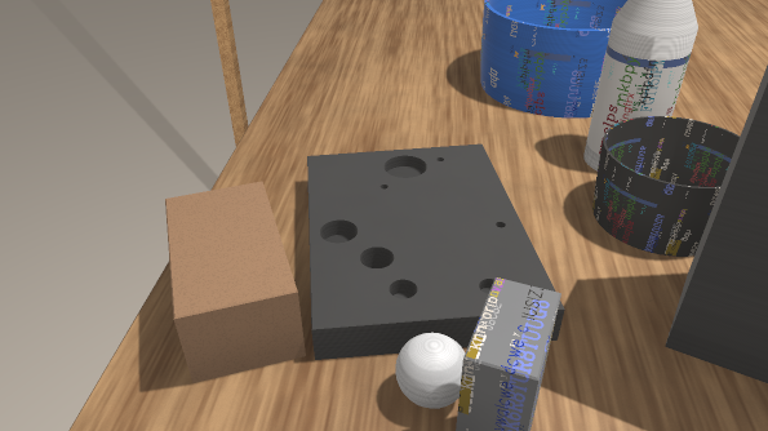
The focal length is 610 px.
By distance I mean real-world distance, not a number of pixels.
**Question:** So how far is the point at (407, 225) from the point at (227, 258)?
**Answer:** 13.1 cm

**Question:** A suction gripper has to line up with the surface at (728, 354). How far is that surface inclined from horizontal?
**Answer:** 90 degrees

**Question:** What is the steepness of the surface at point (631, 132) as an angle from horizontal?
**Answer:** 88 degrees

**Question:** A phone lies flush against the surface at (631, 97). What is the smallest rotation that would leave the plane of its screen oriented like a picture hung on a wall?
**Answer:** 0 degrees

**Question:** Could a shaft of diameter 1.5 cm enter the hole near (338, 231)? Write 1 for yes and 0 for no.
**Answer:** 1

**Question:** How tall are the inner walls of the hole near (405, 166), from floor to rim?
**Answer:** 1.0 cm

